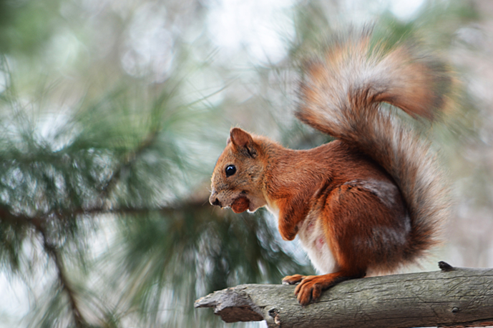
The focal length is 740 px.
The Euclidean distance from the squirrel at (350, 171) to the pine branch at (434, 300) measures 13.2 centimetres.
